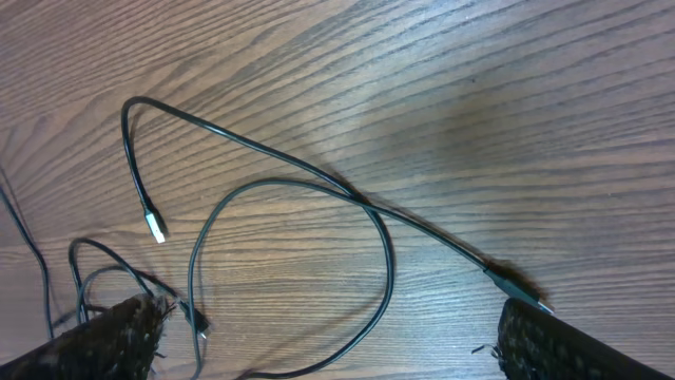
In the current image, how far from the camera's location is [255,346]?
1.097ft

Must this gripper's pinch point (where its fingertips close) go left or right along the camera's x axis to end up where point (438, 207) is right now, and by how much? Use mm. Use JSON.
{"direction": "right", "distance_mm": 71}

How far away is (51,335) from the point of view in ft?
1.458

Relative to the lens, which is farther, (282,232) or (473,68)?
(282,232)

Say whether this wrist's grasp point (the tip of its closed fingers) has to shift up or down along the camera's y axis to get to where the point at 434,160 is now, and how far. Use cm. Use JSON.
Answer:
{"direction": "up", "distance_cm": 5.3}

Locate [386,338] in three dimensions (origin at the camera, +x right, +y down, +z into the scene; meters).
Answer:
(0.043, 0.124, 0.283)

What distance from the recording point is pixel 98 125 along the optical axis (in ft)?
0.999

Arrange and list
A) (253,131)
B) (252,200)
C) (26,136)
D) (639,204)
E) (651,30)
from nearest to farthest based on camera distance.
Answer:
(651,30)
(639,204)
(253,131)
(252,200)
(26,136)

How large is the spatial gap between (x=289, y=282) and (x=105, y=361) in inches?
8.97

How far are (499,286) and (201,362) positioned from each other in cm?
31.6

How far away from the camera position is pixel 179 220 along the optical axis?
311mm

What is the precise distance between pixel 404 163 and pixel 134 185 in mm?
247

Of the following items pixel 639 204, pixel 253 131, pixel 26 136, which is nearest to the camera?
pixel 639 204

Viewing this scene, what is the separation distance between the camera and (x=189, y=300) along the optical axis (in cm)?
33.5

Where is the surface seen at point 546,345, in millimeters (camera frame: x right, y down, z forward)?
(48, 35, 76)

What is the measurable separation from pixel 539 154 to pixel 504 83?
0.156 feet

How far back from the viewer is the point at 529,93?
0.196 metres

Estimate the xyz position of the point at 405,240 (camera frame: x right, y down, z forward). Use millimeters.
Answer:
(52, 38, 249)

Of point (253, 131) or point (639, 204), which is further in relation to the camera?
point (253, 131)

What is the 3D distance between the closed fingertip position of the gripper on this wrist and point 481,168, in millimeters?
161

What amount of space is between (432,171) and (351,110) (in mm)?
68

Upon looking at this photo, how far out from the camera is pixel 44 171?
0.348 m

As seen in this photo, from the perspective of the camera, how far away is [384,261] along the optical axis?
26.0 cm

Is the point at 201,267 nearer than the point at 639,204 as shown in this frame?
No

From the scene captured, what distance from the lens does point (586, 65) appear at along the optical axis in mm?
184

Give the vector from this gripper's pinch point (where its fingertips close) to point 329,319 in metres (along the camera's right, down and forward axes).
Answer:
(-0.004, 0.078, 0.200)

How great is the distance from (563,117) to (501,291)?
0.122 metres
